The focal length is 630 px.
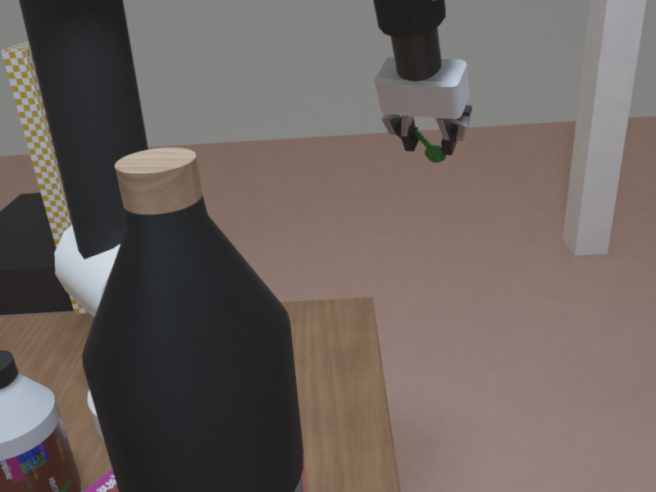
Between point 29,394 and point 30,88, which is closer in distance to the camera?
point 29,394

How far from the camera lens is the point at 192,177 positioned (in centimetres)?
23.5

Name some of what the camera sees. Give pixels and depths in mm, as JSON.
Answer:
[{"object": "key", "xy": [430, 150], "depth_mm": 735}, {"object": "bottle", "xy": [190, 348], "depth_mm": 235}]

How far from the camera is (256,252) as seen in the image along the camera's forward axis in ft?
9.67

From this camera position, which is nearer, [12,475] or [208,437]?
[208,437]

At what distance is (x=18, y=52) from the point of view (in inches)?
80.65

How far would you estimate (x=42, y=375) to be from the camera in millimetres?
639

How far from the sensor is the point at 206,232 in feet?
0.80

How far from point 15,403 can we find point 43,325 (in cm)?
32.4

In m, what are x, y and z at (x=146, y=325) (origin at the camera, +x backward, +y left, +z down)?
(-0.235, 0.067, 0.029)

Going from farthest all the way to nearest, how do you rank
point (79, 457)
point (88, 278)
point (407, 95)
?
point (407, 95)
point (79, 457)
point (88, 278)

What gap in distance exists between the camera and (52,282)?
2.50m

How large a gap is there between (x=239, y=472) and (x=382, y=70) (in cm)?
50.3

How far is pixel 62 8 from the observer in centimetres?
40.1

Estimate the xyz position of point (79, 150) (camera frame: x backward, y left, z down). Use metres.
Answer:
(-0.442, 0.173, -0.067)

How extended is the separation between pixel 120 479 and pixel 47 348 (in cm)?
46.8

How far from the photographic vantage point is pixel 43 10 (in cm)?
40.2

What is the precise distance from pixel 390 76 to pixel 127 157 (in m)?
0.46
